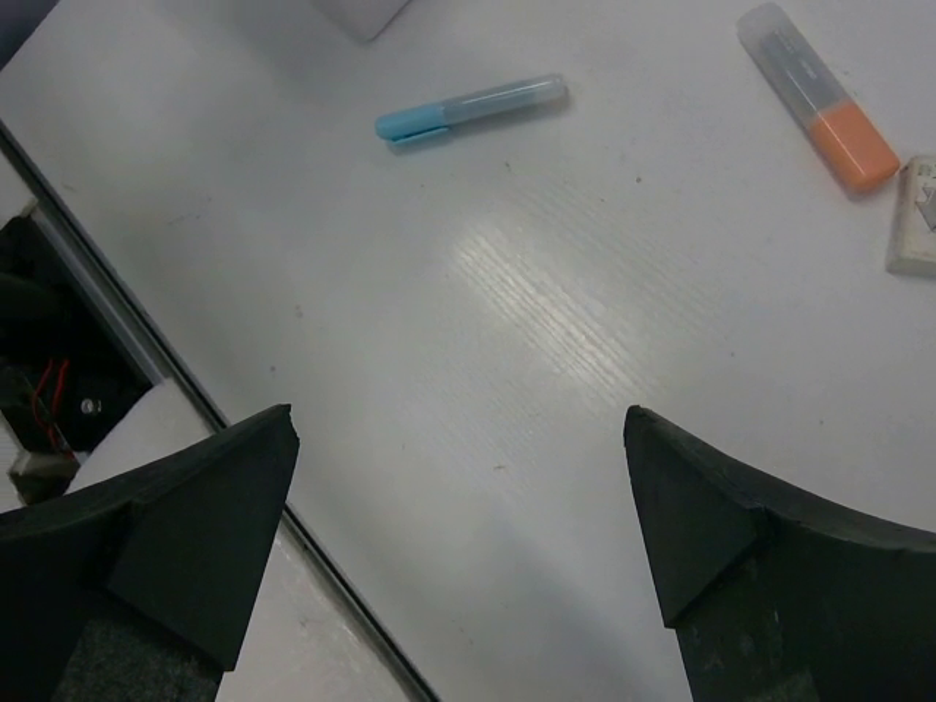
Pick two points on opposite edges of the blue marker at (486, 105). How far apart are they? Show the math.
Actual size ≈ 11.9 cm
Endpoints: (375, 134), (566, 86)
Size in pixels = √((566 − 375)² + (134 − 86)²) = 197 px
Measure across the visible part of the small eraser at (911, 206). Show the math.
Actual size ≈ 5.5 cm
Endpoints: (911, 160), (911, 275)
Size in pixels = 275 − 160 = 115 px
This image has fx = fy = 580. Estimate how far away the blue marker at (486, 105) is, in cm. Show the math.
Distance from the camera = focal length × actual size / size in pixels = 580 × 11.9 / 197 = 35.0 cm
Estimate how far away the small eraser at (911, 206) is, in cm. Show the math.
Distance from the camera = focal length × actual size / size in pixels = 580 × 5.5 / 115 = 27.7 cm
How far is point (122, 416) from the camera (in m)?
0.39
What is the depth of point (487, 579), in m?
0.31
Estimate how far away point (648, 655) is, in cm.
27.8
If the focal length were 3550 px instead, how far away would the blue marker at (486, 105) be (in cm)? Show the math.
Distance from the camera = focal length × actual size / size in pixels = 3550 × 11.9 / 197 = 214.4 cm
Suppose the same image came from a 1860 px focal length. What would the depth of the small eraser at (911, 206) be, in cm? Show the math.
Distance from the camera = focal length × actual size / size in pixels = 1860 × 5.5 / 115 = 89.0 cm
